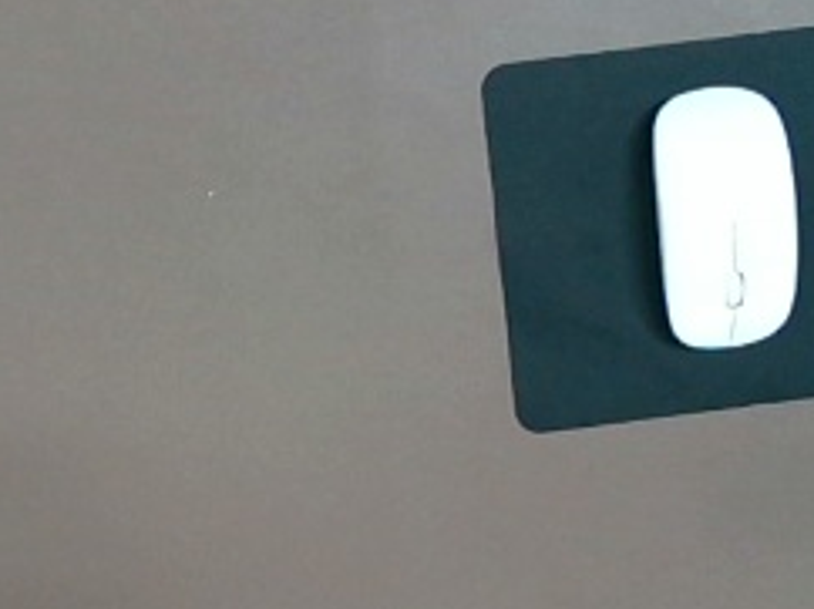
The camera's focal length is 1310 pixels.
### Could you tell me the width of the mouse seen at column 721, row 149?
0.061 m.

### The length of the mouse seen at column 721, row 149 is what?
0.114 m.

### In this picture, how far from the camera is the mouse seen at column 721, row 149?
0.561 m.

